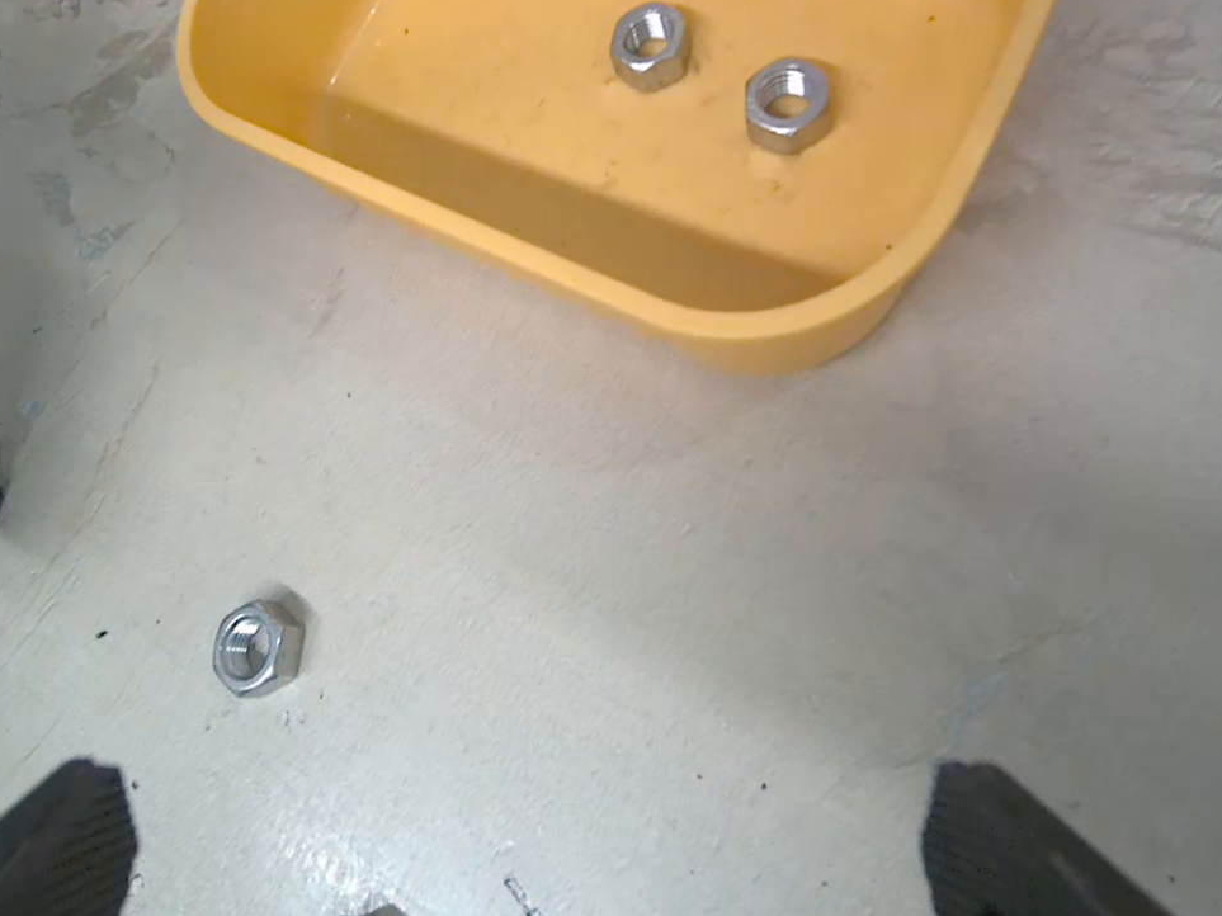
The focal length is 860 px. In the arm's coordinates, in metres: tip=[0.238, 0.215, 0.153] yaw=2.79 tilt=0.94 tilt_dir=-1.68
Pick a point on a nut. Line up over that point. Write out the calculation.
Nut: pixel (256, 648)
Where the gripper would land: (709, 791)
Gap right in the image ≈ -0.140 m
Gap up in the image ≈ 0.036 m
Image right, in the arm's axes = (cos(yaw), sin(yaw)) = (cos(2.79), sin(2.79)) = (-0.939, 0.344)
Image up, in the arm's axes = (-sin(yaw), cos(yaw)) = (-0.344, -0.939)
Move = gap right × image right + gap up × image up = -0.140 × (-0.939, 0.344) + 0.036 × (-0.344, -0.939) = (0.119, -0.082) m
New position = tip + move = (0.238, 0.215) + (0.119, -0.082) = (0.357, 0.133) m
Length of the move = √(0.119² + (-0.082)²) = 0.145 m
Lined up before moving (within 0.02 m)? 0.145 ≥ 0.02, so no
